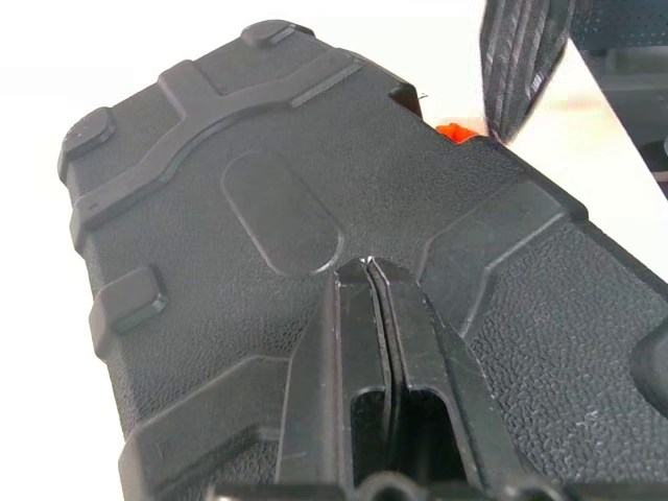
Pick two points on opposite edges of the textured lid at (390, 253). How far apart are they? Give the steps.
Real size ≈ 16.7 cm
Edge pixels: (87, 266), (615, 244)
Size in pixels = √((615 - 87)² + (266 - 244)²) = 528 px
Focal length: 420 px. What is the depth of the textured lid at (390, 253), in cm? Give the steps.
Depth = focal length · real size / size in pixels = 420 · 16.7 / 528 = 13.3 cm
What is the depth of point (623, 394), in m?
0.09
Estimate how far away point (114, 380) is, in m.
0.12
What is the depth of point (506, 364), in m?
0.09
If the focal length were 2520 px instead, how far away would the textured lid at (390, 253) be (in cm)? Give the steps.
Depth = focal length · real size / size in pixels = 2520 · 16.7 / 528 = 79.7 cm
